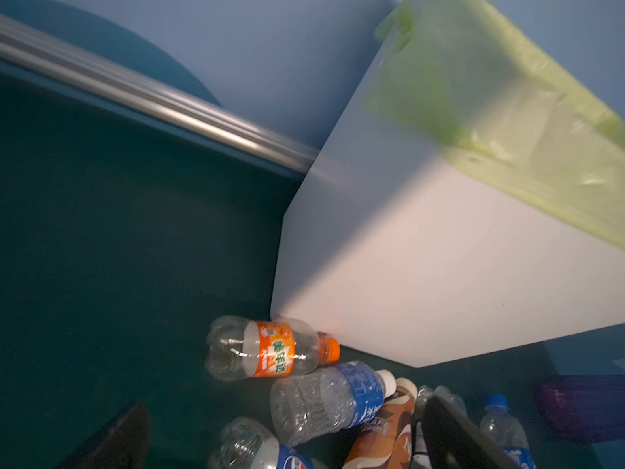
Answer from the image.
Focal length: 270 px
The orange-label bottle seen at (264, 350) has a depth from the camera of twenty-seven centimetres.
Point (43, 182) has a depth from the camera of twenty-nine centimetres.
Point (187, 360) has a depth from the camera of twenty-eight centimetres.
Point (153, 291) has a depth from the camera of twenty-nine centimetres.
